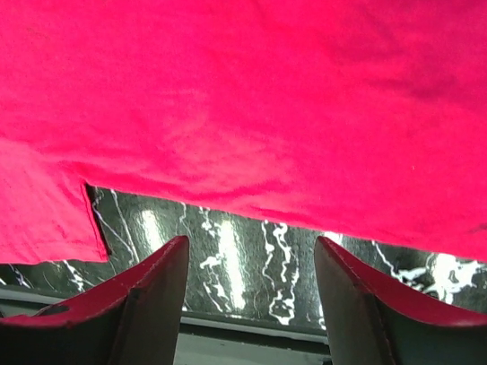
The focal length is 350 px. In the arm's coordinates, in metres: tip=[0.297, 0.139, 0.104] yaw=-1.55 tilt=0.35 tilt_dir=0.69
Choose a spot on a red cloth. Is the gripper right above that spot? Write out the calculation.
Red cloth: pixel (360, 107)
Going straight down, the gripper lands at: (283, 145)
Offset right in the picture ≈ 0.044 m
Offset up in the picture ≈ 0.029 m
Picture right, in the arm's axes = (cos(yaw), sin(yaw)) = (cos(-1.55), sin(-1.55)) = (0.021, -1.000)
Picture up, in the arm's axes = (-sin(yaw), cos(yaw)) = (1.000, 0.021)
Move = offset right × picture right + offset up × picture up = 0.044 × (0.021, -1.000) + 0.029 × (1.000, 0.021) = (0.030, -0.043) m
New position = tip + move = (0.297, 0.139) + (0.030, -0.043) = (0.327, 0.096) m
Distance to move = √(0.030² + (-0.043)²) = 0.052 m
Lined up (within 0.02 m)? 0.052 ≥ 0.02, so no
